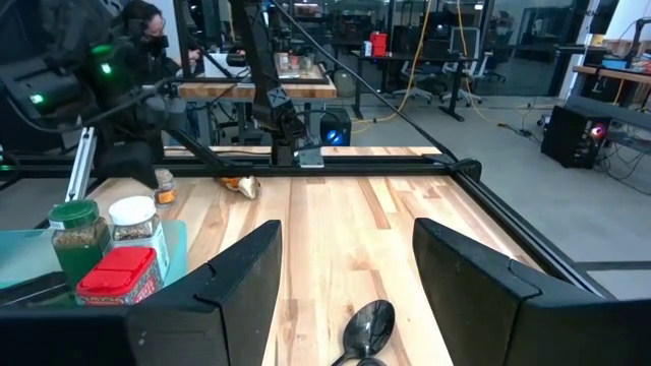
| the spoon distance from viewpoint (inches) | 13.6 |
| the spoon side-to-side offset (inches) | 1.4 right |
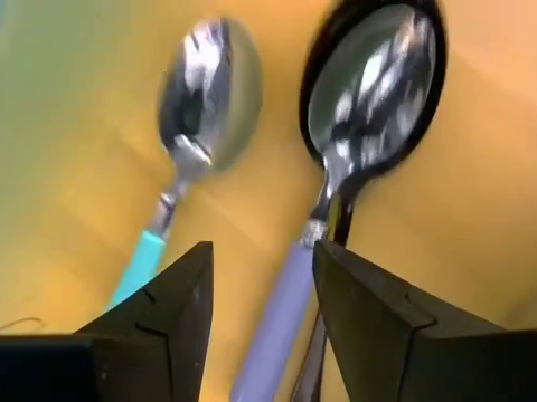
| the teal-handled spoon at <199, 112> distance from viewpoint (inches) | 4.9 |
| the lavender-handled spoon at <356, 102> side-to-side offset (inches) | 1.1 right |
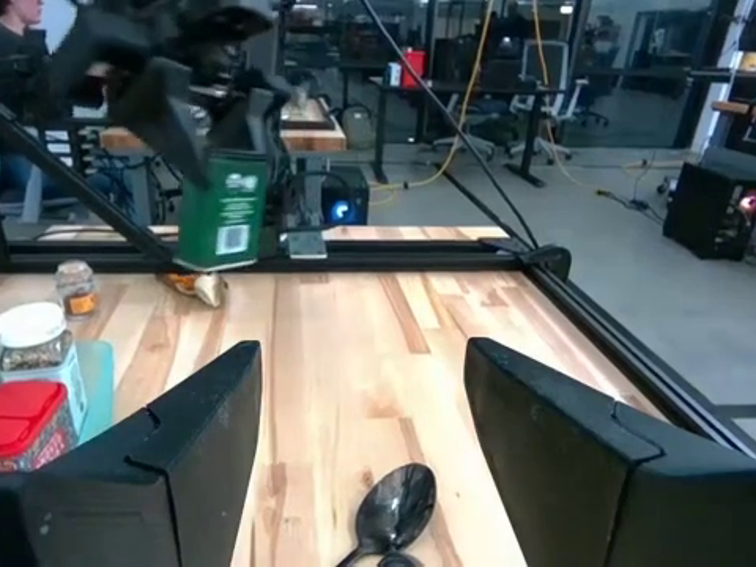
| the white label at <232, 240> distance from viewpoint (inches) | 13.9 |
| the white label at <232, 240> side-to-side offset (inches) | 3.0 left |
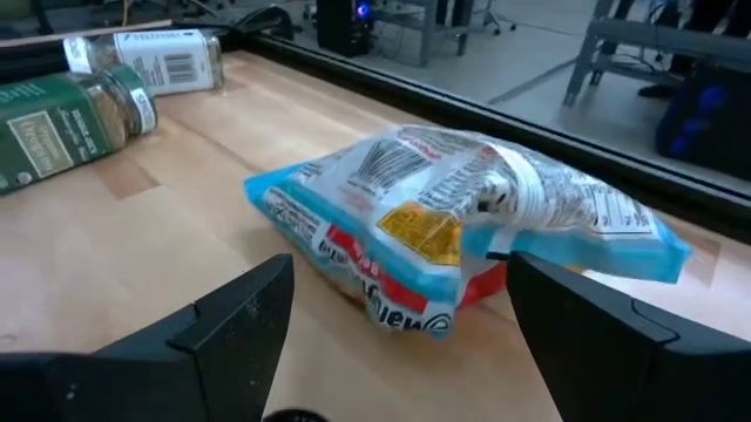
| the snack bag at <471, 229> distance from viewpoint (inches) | 4.5 |
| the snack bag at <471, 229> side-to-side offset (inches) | 0.7 right |
